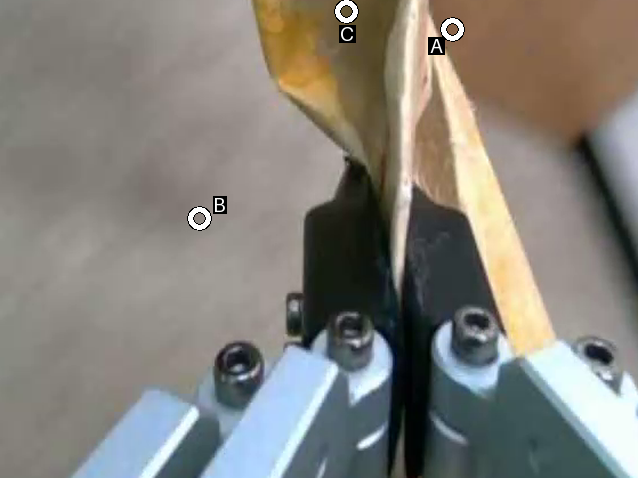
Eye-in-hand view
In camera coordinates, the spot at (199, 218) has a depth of 34.0 centimetres.
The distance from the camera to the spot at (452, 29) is 57.5 centimetres.
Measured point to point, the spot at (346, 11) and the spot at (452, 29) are 48.2 centimetres apart.
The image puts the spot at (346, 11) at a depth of 12.9 centimetres.
